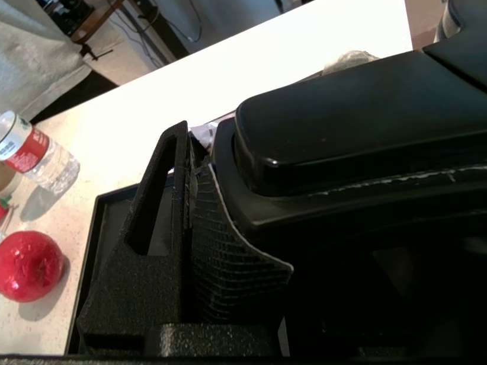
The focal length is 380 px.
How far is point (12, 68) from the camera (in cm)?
72.3
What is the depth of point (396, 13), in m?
0.415
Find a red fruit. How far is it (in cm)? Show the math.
Pixel: (26, 269)
Opposite edges: (1, 242), (51, 289)
Size in the image = sqrt((51 - 1)^2 + (289 - 242)^2) = 69 px
True size ≈ 7.7 cm
Distance from the camera = focal length * true size / size in the image = 380 * 7.7 / 69 = 42.4 cm
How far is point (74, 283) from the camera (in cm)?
44.7
